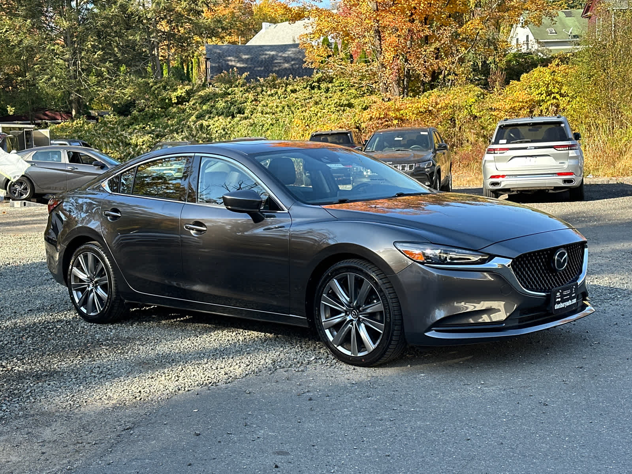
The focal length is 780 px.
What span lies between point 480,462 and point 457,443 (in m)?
0.26

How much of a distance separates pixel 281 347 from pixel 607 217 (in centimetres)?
939

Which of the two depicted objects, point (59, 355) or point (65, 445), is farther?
point (59, 355)

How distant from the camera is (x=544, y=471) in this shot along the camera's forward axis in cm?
362

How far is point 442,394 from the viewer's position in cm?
481

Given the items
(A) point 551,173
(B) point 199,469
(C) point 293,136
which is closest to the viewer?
(B) point 199,469

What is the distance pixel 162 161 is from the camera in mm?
6910

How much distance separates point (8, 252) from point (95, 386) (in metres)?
7.71

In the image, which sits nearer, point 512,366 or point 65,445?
point 65,445

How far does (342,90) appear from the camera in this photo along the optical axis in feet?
132

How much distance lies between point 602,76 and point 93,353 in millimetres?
21418

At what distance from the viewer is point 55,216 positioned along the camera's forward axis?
25.4 ft

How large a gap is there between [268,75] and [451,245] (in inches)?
2092

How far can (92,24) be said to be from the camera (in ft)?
162

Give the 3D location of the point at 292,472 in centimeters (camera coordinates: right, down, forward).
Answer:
(-11, 113, 375)

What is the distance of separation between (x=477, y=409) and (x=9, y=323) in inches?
184

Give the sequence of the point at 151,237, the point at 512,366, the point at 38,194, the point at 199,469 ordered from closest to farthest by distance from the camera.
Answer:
the point at 199,469
the point at 512,366
the point at 151,237
the point at 38,194

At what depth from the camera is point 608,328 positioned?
20.2ft

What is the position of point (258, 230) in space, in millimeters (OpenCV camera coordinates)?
(-436, -46, 5945)

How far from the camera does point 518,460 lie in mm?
3764

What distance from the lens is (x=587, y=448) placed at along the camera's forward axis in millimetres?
3865

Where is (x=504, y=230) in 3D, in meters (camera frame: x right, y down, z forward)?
(1.28, -0.04, 5.33)

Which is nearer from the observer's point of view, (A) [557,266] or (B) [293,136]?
(A) [557,266]
